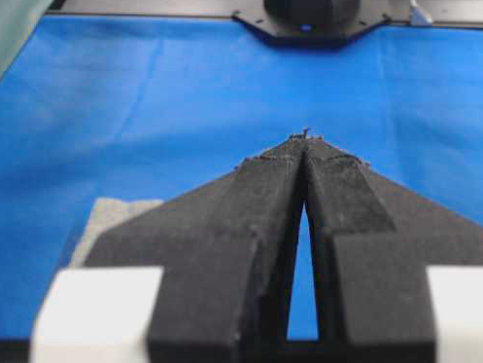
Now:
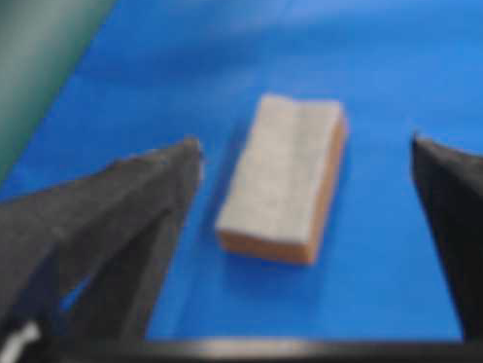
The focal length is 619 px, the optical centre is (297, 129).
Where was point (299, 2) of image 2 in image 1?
[136, 124]
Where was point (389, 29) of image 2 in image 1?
[212, 142]
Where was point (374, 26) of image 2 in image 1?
[200, 141]
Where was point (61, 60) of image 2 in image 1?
out of view
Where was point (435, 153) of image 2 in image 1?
on the gripper
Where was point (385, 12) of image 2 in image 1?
[209, 129]
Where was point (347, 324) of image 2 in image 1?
out of view
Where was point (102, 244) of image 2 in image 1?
on the gripper
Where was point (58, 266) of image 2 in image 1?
on the gripper
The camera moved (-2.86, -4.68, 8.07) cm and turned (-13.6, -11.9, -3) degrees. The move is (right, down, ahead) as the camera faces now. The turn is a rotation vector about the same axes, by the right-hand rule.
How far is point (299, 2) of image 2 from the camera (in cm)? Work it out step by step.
Match in image 1: (136, 124)
Lens distortion: small
With the camera's turn undone = (136, 124) rotated by (13.6, 11.9, 3) degrees = (270, -29)
Shift in y = -29 - 2 = -31 px
Pixels from centre = -29 - 129 = -158 px
Depth = (focal length × move down - pixels from centre × move ahead) / shift = (619 × (-4.68) - (-158) × 8.07) / (-31) = (-2896.92 - (-1275.06)) / (-31) = -1621.86 / (-31) = 52.3 cm
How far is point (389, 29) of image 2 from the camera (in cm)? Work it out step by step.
Match in image 1: (212, 142)
Lens distortion: small
With the camera's turn undone = (212, 142) rotated by (13.6, 11.9, 3) degrees = (345, -8)
Shift in x = 345 - 389 = -44 px
Pixels from centre = 345 - 297 = 48 px
Depth = (focal length × move right - pixels from centre × move ahead) / shift = (619 × (-2.86) - 48 × 8.07) / (-44) = (-1770.34 - 387.36) / (-44) = -2157.7 / (-44) = 49.0 cm
